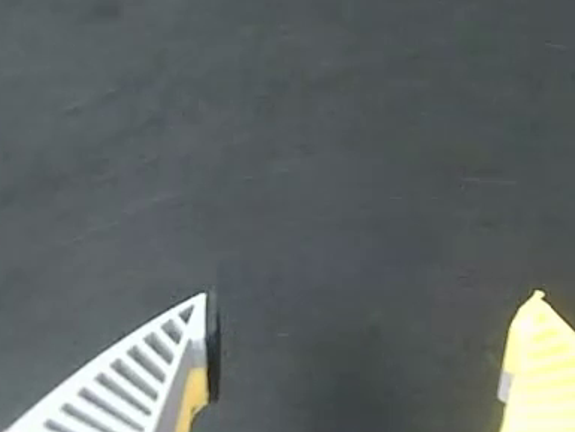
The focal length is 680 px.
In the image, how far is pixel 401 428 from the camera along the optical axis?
0.611ft

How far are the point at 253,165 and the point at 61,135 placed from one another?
0.188ft

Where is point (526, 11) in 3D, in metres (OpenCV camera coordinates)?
(0.079, -0.068, 0.230)

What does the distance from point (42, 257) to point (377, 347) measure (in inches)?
3.80

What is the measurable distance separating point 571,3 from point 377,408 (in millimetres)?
150

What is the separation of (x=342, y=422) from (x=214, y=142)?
87 millimetres

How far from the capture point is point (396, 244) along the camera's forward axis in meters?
0.201

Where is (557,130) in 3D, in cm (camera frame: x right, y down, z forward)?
(8.5, -2.7, 21.9)

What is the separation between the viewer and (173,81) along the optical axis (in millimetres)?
207

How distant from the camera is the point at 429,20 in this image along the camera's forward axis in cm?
22.5

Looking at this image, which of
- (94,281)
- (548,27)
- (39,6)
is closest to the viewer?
(94,281)

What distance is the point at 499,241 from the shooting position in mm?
206

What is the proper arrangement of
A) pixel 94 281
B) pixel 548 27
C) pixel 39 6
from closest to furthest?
pixel 94 281 < pixel 39 6 < pixel 548 27

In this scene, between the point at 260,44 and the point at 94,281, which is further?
the point at 260,44

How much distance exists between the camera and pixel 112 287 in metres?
0.187

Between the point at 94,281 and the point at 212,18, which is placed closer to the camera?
the point at 94,281

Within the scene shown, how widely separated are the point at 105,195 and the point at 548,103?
0.464ft

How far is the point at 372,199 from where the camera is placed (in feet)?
0.670

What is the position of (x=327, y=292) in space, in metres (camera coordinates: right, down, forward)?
(0.011, 0.022, 0.194)

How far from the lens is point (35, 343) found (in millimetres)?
180

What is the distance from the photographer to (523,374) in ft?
0.335

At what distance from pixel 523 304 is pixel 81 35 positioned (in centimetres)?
15.5
